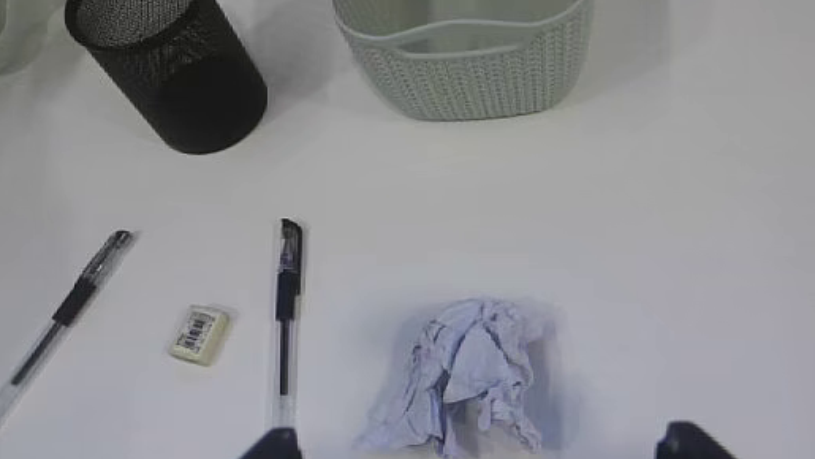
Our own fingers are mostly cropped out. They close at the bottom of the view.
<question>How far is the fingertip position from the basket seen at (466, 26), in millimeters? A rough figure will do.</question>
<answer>324</answer>
